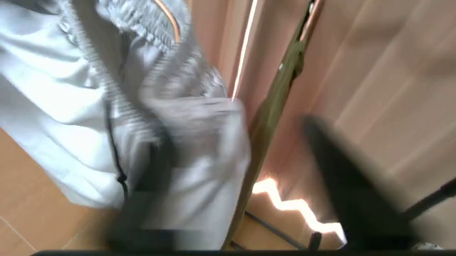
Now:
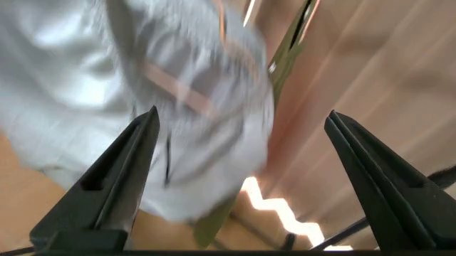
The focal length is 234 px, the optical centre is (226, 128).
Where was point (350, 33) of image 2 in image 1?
[362, 22]
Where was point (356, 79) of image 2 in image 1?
[372, 69]
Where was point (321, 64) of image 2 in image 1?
[333, 57]
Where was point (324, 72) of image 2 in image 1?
[337, 65]
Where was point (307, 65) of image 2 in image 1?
[318, 60]
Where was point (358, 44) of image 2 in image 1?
[371, 32]
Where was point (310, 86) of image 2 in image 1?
[323, 81]
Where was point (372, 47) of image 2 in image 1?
[388, 34]
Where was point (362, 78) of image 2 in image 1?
[379, 68]
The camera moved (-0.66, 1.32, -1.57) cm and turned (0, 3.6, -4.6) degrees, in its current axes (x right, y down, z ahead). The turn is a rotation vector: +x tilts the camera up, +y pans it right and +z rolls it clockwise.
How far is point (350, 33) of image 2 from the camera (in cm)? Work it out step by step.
Same point in image 1: (362, 22)
Lens distortion: small
With the camera's turn undone = (362, 22) rotated by (0, -3.6, 4.6) degrees = (351, 36)
Parallax in y = 36 - 33 = 3 px, too small to triangulate
Estimated depth ≈ 62.3 cm
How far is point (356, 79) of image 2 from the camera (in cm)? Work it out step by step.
Same point in image 1: (372, 69)
Lens distortion: small
With the camera's turn undone = (372, 69) rotated by (0, -3.6, 4.6) degrees = (356, 82)
Parallax in y = 82 - 79 = 3 px, too small to triangulate
Estimated depth ≈ 69.1 cm
